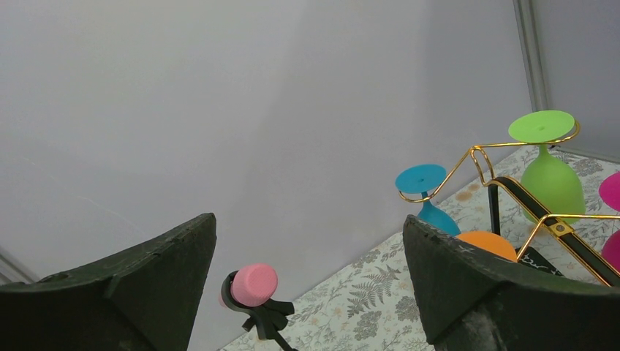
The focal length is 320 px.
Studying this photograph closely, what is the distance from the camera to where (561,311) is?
5.3cm

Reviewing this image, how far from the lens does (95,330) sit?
67 mm

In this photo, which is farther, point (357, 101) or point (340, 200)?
point (340, 200)

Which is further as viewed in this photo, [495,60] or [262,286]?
[495,60]

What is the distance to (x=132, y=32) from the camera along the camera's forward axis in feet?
1.705

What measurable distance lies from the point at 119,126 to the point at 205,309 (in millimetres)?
442

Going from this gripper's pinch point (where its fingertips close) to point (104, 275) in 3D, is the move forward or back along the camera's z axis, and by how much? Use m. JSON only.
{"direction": "back", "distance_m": 0.075}

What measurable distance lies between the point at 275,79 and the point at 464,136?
20.07 inches

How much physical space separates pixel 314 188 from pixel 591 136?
0.699 metres

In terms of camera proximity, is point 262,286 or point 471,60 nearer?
point 262,286

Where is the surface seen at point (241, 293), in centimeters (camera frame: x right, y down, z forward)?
(-7.5, 12.2, 33.5)

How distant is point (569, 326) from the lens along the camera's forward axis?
0.173 ft

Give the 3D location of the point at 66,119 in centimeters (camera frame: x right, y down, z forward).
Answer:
(-41.5, -10.1, 52.7)

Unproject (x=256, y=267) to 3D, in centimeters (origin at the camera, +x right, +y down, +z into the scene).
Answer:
(-5.8, 9.3, 33.0)

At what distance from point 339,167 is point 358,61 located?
23.1cm

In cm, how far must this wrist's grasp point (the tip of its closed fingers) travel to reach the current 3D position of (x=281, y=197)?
55.1

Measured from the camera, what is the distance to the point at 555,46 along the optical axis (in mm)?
726

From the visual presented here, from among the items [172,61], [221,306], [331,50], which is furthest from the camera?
[221,306]

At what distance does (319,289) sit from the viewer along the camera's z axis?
78.6 centimetres

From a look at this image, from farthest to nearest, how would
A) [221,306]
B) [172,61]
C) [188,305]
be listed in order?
[221,306], [172,61], [188,305]

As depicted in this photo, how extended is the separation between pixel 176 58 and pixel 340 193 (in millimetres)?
436

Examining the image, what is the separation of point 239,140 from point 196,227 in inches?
20.61

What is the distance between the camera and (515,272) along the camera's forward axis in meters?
0.077

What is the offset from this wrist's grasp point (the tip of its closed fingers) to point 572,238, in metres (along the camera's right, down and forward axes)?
(0.276, 0.044, 0.176)

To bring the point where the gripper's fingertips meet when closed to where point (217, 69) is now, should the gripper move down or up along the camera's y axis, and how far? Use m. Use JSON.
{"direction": "up", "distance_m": 0.221}

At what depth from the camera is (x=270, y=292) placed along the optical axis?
1.065ft

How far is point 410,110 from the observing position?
2.403ft
